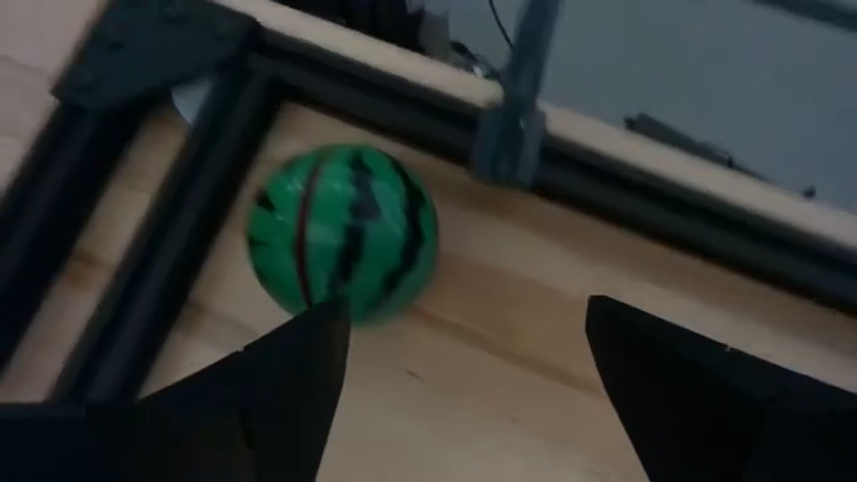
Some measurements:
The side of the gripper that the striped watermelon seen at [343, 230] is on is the left.
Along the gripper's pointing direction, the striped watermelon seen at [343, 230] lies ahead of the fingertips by 2.1cm.
